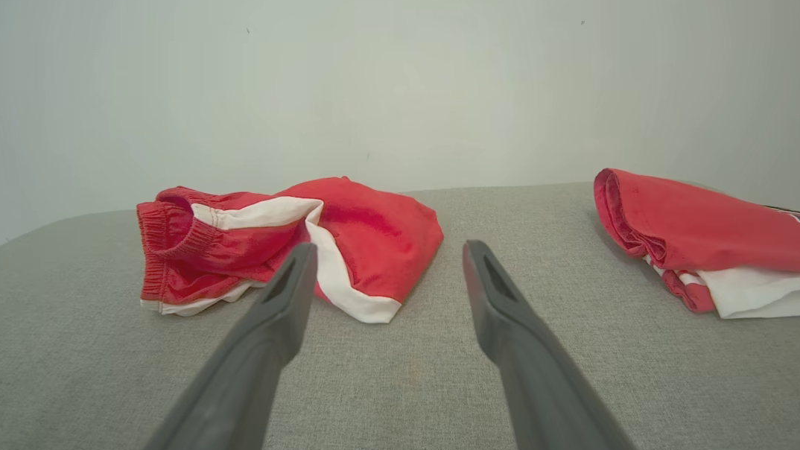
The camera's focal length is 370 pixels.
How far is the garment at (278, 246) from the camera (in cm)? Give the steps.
Actual size ≈ 22.9 cm
Endpoints: (142, 242), (434, 252)
Apparent size = √((434 - 142)² + (252 - 242)²) = 292 px
Distance from the camera = focal length · actual size / apparent size = 370 · 22.9 / 292 = 29.0 cm
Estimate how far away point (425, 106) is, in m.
0.66
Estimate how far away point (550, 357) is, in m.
0.07
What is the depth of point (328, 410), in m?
0.22
